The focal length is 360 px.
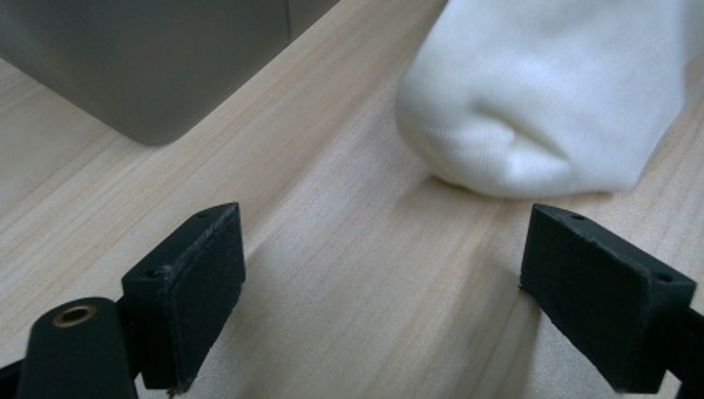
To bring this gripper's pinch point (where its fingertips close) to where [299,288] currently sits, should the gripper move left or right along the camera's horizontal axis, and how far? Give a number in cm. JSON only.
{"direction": "left", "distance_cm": 2.5}

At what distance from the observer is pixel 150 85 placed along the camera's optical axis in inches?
4.08

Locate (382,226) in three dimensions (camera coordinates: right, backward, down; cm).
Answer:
(0.9, -11.2, 0.8)

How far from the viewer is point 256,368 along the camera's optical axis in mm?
93

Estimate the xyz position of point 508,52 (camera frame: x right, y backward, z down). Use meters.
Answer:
(0.042, -0.096, -0.040)

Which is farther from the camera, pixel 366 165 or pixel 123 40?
pixel 366 165

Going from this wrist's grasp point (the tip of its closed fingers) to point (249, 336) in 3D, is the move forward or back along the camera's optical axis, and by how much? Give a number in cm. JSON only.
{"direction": "back", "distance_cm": 1.7}

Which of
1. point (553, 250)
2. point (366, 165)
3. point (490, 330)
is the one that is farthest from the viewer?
point (366, 165)

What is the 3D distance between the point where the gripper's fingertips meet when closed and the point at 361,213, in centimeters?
0.7

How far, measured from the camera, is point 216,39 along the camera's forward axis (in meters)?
0.11

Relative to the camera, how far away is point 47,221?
0.11 meters

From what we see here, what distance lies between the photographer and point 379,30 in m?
0.15

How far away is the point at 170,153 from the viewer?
12.3 centimetres

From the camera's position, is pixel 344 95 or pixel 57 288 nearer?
pixel 57 288

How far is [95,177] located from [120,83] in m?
0.04

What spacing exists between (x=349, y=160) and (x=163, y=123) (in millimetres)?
62

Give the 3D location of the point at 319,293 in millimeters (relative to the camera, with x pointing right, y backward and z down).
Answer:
(-9, -102, 26)

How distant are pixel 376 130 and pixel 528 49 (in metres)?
0.05

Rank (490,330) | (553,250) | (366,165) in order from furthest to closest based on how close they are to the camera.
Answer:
(366,165)
(490,330)
(553,250)

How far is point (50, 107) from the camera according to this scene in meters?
0.13

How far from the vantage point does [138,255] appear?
0.11 metres

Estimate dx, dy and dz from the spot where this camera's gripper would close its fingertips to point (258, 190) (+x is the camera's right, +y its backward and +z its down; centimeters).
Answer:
(-4.0, -0.4, -1.1)

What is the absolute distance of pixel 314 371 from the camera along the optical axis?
0.09 metres

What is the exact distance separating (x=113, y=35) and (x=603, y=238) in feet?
0.38

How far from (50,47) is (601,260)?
0.13 meters

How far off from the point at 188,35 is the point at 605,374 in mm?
129
